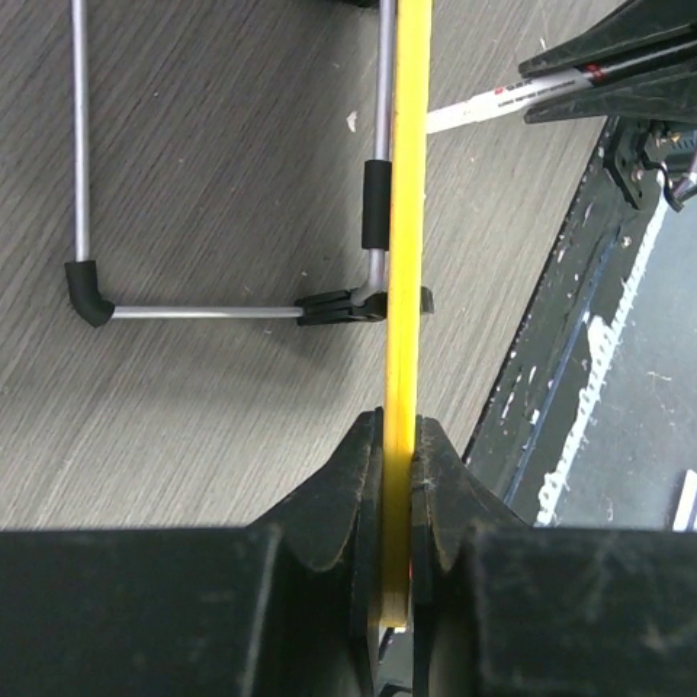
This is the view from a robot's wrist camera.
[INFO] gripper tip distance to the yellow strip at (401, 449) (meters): 0.037
